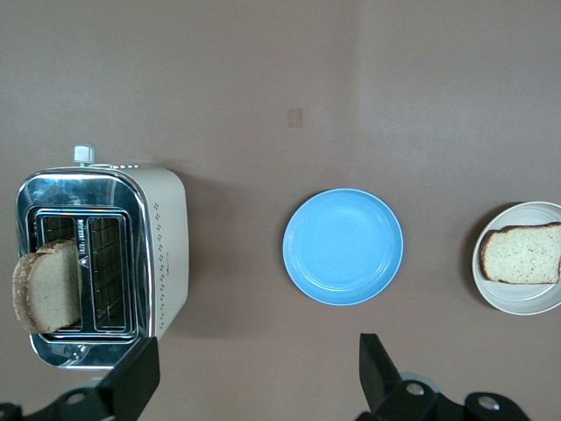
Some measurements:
viewer distance to the spot at [47, 198] (cm) = 37.9
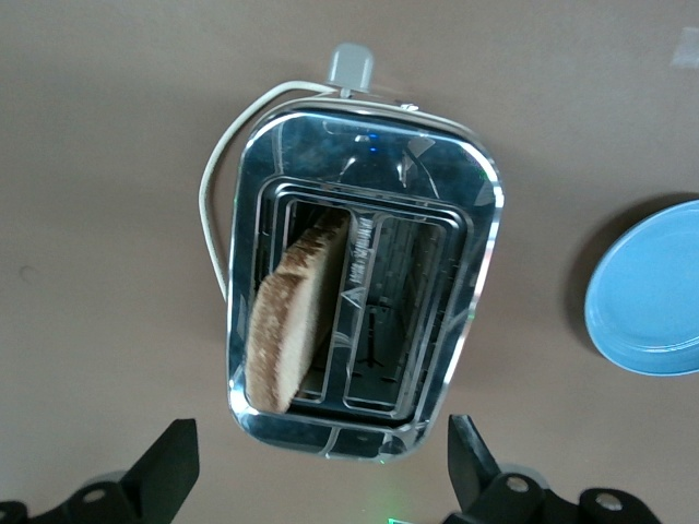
viewer distance to the spot at [282, 496] (cm) = 59.5
